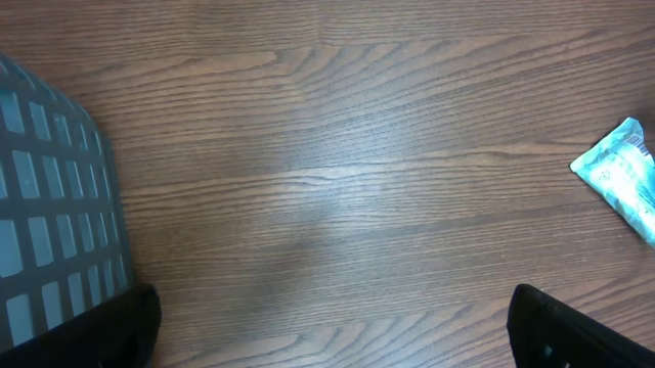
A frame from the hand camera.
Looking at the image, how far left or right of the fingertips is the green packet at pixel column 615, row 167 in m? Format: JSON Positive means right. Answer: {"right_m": 0.318}
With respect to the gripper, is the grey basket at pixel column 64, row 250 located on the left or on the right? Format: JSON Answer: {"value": "left"}
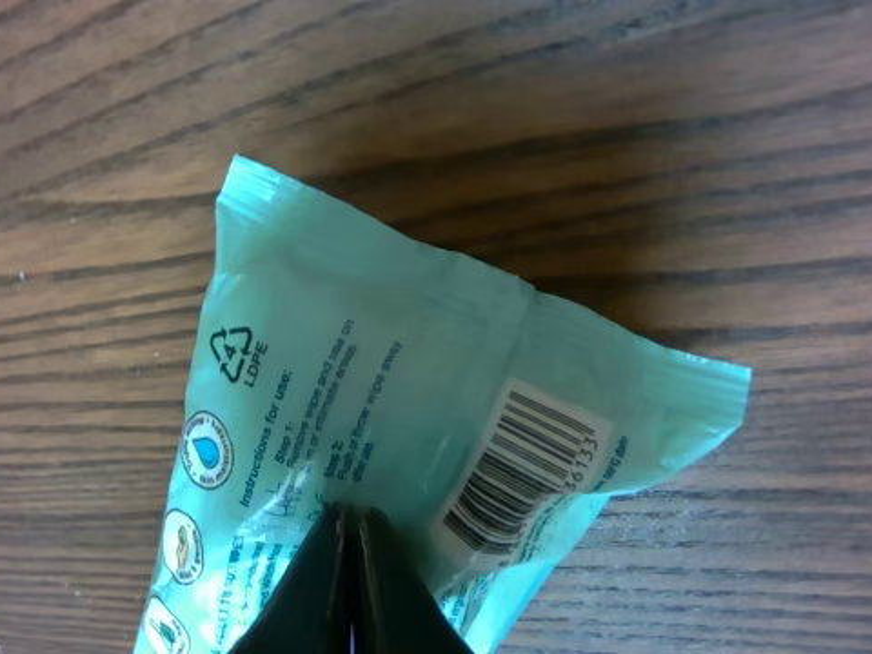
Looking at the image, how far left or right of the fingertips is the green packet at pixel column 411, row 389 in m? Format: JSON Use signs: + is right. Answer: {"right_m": 0.009}
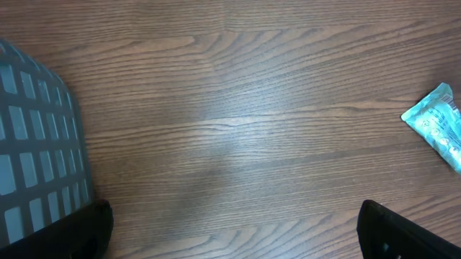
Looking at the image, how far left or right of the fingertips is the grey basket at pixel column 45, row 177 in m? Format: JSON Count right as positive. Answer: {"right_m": -0.158}
